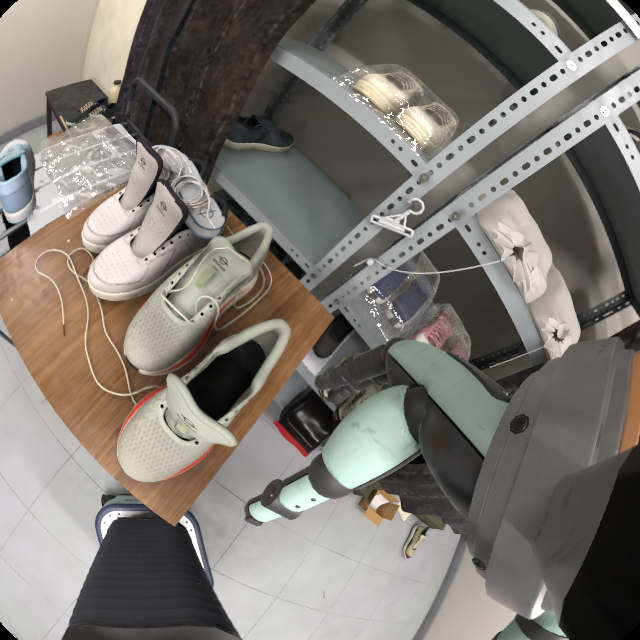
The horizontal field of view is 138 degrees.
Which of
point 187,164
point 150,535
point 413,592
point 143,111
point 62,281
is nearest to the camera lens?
point 62,281

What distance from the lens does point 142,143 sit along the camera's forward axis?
0.936 ft

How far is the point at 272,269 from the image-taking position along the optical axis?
1.803 ft

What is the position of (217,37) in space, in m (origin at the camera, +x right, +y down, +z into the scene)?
(-0.214, -0.589, 0.294)

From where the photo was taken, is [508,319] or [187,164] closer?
[187,164]

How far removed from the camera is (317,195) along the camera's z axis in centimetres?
77.7

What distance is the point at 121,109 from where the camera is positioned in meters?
0.56

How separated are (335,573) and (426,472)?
112.0cm

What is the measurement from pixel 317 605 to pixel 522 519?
180.6 centimetres

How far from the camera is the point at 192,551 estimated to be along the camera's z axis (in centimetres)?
46.8

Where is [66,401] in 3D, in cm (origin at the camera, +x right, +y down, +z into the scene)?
(-36.3, 11.7, 24.3)

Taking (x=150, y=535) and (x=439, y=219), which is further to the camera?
(x=150, y=535)

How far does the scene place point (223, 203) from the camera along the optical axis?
0.42 meters

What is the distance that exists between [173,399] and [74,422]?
0.770 ft

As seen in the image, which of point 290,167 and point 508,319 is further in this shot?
point 508,319

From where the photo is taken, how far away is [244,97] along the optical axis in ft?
1.28

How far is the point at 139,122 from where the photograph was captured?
61.5 cm

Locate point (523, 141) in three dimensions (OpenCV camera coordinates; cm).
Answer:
(60.6, -53.1, 49.5)

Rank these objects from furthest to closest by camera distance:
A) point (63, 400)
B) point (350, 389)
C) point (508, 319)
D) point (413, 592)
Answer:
1. point (413, 592)
2. point (508, 319)
3. point (63, 400)
4. point (350, 389)

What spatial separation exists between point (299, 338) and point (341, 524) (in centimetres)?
133.5

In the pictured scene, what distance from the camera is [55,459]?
596 millimetres

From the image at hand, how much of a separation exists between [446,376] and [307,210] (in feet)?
2.39

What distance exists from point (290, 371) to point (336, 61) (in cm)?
92.0
